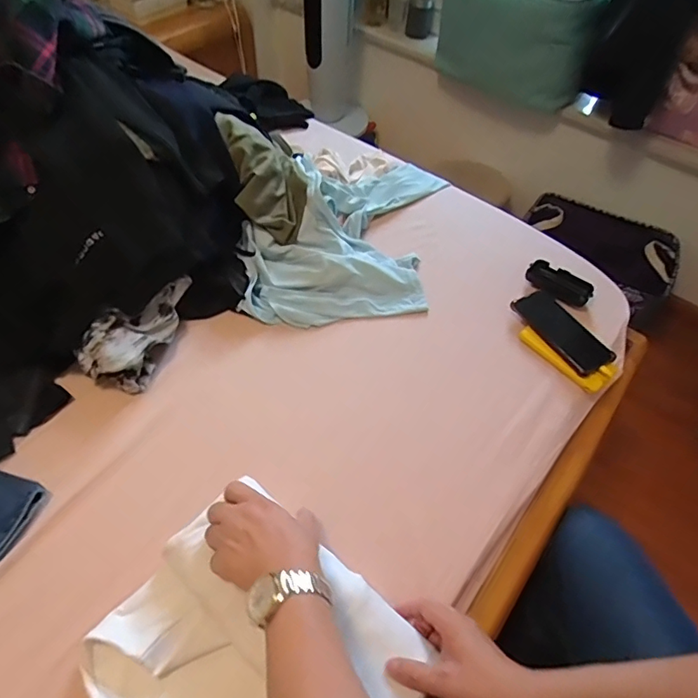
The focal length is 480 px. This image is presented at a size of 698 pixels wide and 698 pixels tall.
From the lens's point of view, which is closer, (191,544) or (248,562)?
(248,562)

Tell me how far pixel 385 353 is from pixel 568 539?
357 millimetres

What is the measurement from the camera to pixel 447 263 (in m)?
0.837

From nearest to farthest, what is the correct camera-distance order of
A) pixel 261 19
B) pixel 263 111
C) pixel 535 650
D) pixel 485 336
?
pixel 535 650 → pixel 485 336 → pixel 263 111 → pixel 261 19

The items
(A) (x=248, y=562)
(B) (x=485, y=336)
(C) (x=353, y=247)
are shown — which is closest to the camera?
(A) (x=248, y=562)

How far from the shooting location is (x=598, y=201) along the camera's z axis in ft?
4.722

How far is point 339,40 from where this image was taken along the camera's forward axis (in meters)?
1.472

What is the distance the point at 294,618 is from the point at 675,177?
1.394m

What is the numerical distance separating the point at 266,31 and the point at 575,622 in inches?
76.07

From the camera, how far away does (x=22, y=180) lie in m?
0.630

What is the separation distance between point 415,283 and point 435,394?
0.190m

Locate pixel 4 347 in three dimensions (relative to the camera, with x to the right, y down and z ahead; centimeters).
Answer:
(-46.4, -0.2, 65.2)

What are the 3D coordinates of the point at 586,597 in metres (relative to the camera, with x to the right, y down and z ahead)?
(0.294, 0.308, 0.599)

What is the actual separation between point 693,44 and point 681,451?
3.013 feet

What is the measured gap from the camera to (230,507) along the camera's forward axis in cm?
51.6

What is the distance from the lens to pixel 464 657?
44.8 cm

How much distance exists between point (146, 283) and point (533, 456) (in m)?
0.625

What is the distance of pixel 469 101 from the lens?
4.854 feet

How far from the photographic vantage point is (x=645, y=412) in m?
1.226

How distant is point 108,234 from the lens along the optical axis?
0.668 m

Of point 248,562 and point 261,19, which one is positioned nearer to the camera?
point 248,562

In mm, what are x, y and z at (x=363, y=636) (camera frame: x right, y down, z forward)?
(14, 289, 485)

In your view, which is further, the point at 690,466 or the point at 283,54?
the point at 283,54
